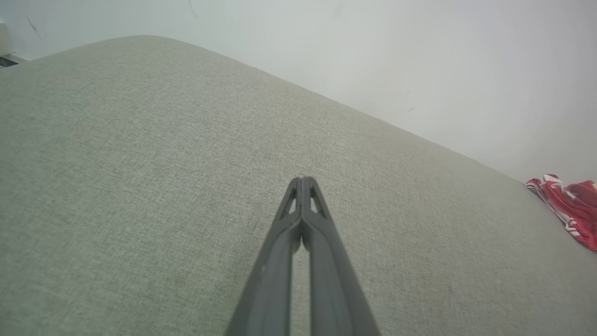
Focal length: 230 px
the depth at the surface at <415, 210>? (in m) 0.254
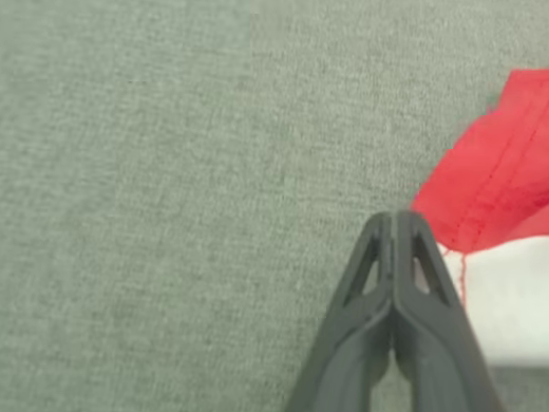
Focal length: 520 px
the depth at the surface at <105, 350>? (in m) 0.139
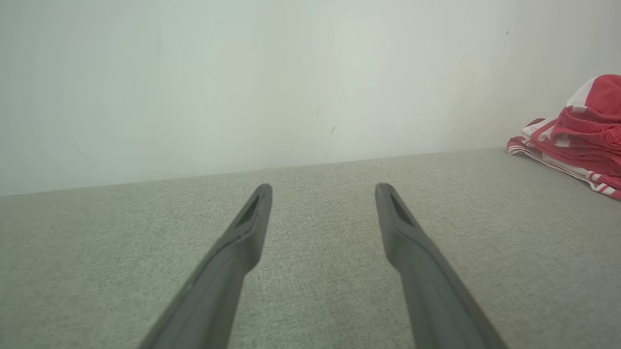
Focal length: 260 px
the depth at the surface at <554, 308>? (in m) 0.146
